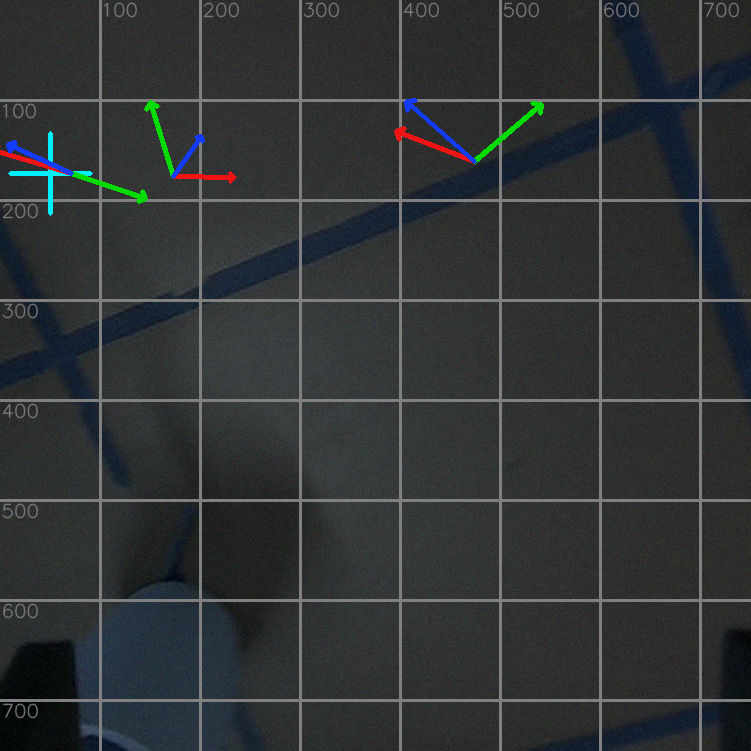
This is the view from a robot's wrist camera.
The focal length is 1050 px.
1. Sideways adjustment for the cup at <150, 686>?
70 millimetres left
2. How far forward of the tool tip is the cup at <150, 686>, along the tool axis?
199 millimetres
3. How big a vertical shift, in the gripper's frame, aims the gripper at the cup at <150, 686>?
103 millimetres down
